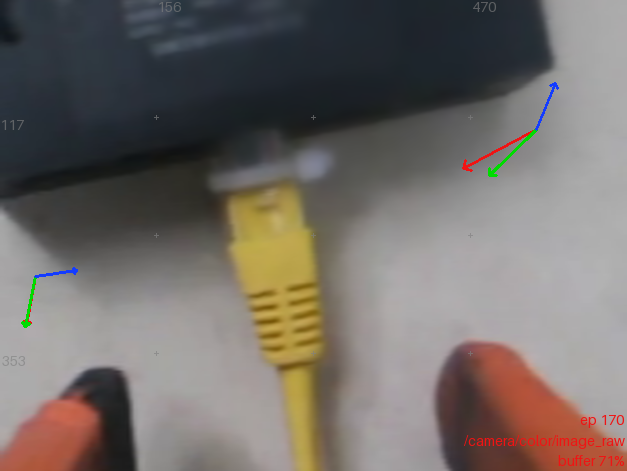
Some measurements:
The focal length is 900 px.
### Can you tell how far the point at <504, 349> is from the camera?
4.6 inches.

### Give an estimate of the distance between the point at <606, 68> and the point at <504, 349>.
1.9 inches.

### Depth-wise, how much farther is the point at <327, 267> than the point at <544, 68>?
0.9 inches.

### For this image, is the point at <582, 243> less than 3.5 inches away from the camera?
No.

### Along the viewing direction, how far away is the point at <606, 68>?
5.4 inches.

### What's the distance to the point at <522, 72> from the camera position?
4.5 inches.

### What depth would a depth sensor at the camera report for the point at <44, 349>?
5.3 inches.

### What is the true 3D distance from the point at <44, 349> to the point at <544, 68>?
3.3 inches.

